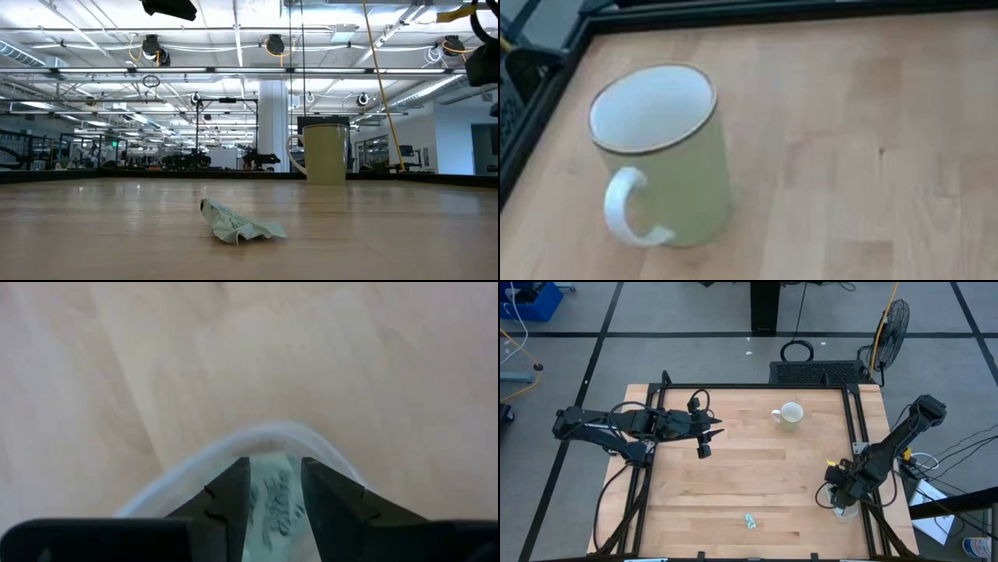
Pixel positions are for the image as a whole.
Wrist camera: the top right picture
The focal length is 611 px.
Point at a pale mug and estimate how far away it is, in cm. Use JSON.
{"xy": [666, 145], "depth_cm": 39.7}
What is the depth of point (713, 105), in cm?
41.0
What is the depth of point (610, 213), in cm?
40.4
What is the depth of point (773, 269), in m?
0.456
